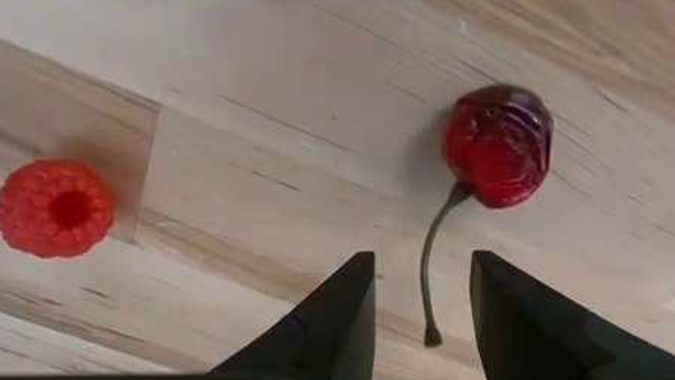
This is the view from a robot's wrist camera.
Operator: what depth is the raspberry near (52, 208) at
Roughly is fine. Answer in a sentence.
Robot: Relative to the camera, the raspberry near (52, 208) sits at a depth of 4 inches.
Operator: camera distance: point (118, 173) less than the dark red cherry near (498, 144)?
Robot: No.
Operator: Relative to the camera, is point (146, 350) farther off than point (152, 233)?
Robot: Yes.
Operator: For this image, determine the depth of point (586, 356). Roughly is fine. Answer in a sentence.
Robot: Point (586, 356) lies at roughly 2 inches from the camera.
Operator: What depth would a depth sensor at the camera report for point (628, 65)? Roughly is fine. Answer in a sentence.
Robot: Along the camera's viewing axis, point (628, 65) is 4 inches out.
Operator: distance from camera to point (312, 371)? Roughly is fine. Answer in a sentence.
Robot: The range from the camera to point (312, 371) is 2 inches.
